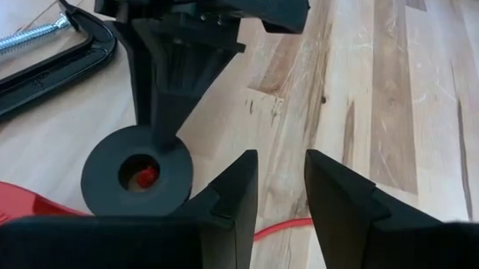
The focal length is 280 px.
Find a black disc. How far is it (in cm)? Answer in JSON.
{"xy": [126, 152], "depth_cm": 18.6}
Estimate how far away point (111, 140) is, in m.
0.189
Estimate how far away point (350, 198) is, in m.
0.065
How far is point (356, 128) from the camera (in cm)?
26.8
